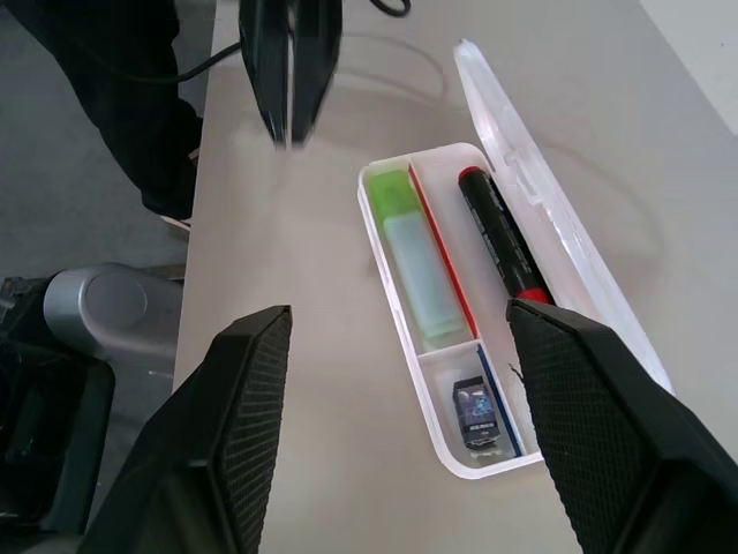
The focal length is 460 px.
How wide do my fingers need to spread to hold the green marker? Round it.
3 cm

